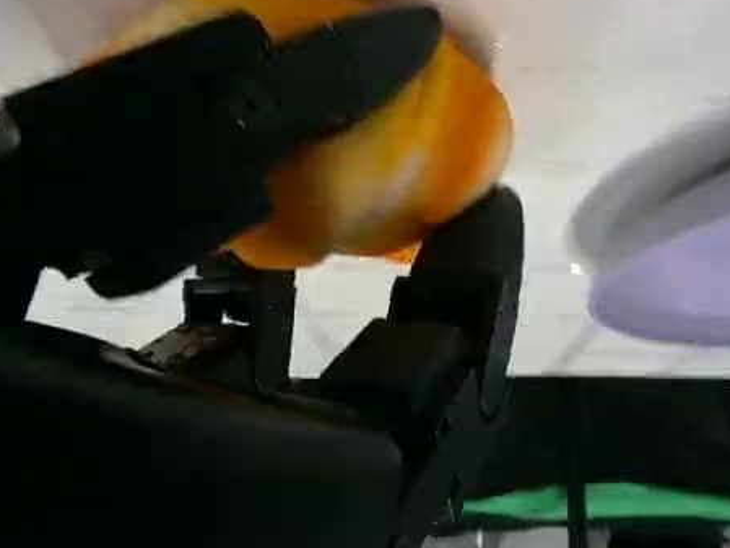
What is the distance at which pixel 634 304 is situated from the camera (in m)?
0.278

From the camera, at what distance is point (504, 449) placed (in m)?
0.809

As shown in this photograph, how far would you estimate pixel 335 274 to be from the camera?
319mm

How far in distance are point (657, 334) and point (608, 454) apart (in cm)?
56.4

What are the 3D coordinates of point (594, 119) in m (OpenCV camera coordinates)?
(0.065, -0.044, 0.176)

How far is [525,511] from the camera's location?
2.877 ft

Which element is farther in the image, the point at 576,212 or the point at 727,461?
the point at 727,461

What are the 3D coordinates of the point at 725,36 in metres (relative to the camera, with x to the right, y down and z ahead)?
(0.083, -0.055, 0.141)

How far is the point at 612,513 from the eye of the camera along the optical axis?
0.910 meters

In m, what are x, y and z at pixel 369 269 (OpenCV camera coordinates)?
(0.003, -0.002, 0.307)

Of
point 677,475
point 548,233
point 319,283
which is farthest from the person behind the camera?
point 677,475

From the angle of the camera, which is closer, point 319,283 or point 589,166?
point 589,166

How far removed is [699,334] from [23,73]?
0.296m

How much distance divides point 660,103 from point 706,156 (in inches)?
1.46

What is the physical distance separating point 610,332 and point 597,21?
28.7 centimetres

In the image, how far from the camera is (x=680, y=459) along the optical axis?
78.9cm

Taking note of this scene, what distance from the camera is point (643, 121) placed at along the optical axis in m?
0.175

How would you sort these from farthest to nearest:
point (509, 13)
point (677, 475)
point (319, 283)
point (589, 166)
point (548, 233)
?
1. point (677, 475)
2. point (319, 283)
3. point (548, 233)
4. point (589, 166)
5. point (509, 13)

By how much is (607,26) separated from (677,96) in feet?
0.120

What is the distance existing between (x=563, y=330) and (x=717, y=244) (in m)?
0.153

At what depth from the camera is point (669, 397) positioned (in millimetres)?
802

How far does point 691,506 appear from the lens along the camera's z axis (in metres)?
0.848

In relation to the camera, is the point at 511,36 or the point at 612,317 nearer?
the point at 511,36
